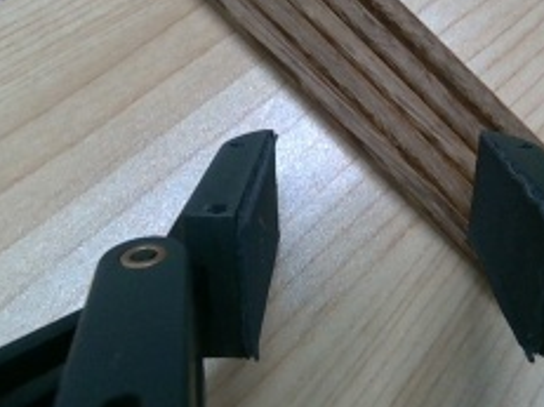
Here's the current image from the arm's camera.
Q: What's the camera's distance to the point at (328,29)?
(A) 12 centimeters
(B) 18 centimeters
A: (A)
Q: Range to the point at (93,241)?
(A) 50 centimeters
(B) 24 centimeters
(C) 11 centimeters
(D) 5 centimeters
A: (C)
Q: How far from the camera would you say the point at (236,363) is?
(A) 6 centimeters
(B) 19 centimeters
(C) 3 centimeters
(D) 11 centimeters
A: (D)
